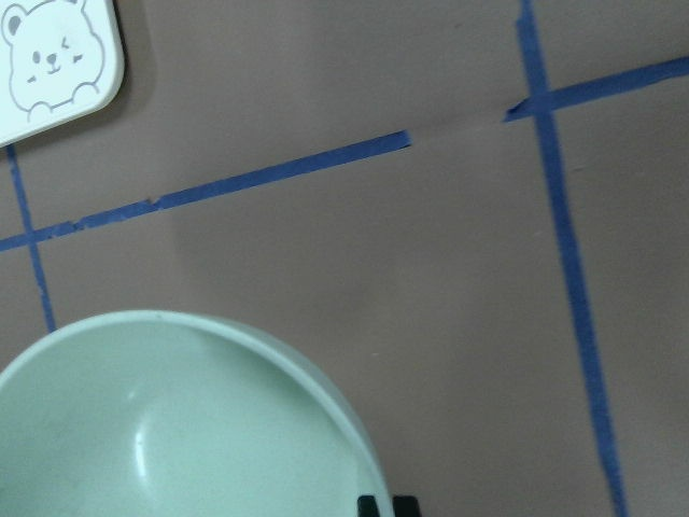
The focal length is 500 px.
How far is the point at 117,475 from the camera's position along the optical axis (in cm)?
18.8

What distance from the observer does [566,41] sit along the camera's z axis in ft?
0.83

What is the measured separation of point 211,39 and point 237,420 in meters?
0.25

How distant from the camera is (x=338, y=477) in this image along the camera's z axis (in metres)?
0.18

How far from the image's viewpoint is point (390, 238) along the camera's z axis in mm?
299

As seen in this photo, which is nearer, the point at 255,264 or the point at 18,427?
the point at 18,427

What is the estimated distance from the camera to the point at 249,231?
0.33 m

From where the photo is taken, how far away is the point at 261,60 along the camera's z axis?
1.037 ft

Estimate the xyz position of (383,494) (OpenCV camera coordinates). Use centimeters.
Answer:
(1.2, 7.3, 15.3)

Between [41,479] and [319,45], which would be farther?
[319,45]

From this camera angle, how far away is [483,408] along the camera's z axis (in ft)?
0.95

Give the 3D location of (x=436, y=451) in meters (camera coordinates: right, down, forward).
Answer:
(0.055, 0.119, 0.304)

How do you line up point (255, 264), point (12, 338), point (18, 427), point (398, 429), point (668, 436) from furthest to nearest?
1. point (12, 338)
2. point (255, 264)
3. point (398, 429)
4. point (668, 436)
5. point (18, 427)

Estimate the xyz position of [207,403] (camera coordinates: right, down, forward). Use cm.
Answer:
(-5.2, 5.5, 18.7)

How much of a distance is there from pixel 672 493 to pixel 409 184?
0.22 metres

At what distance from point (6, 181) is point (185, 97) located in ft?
0.63

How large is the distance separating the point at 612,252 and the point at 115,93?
33.8 centimetres

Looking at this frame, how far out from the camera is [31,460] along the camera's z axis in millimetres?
178

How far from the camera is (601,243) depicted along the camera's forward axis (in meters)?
0.26

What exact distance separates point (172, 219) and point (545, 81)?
25.5cm

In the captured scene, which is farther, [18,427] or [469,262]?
[469,262]

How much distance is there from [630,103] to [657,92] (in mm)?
12

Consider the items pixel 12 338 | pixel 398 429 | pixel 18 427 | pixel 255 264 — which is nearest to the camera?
pixel 18 427
